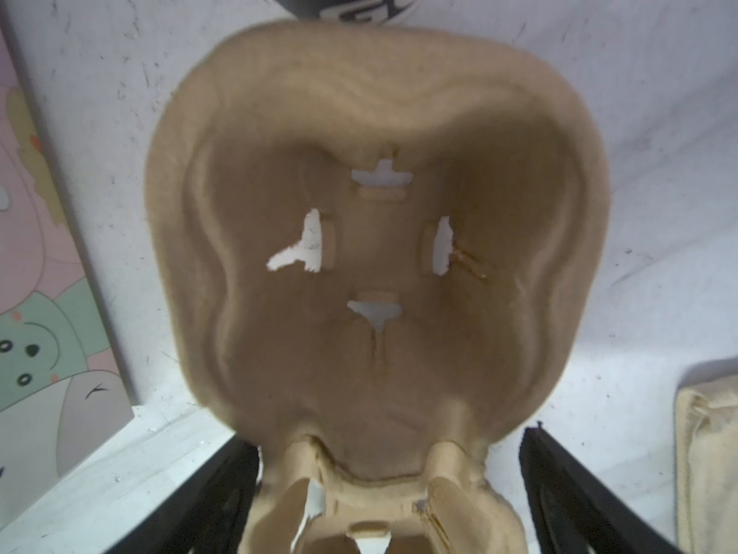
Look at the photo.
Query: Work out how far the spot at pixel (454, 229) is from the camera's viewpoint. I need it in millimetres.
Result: Approx. 111mm
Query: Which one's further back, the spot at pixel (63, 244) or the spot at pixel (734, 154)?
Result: The spot at pixel (63, 244)
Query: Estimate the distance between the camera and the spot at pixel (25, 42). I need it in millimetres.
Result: Approx. 119mm
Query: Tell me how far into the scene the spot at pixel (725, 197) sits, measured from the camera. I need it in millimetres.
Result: Approx. 100mm
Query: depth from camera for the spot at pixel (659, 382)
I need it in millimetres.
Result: Approx. 122mm
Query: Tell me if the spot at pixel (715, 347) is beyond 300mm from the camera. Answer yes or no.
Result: No
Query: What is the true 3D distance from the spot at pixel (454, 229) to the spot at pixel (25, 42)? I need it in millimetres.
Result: Approx. 170mm
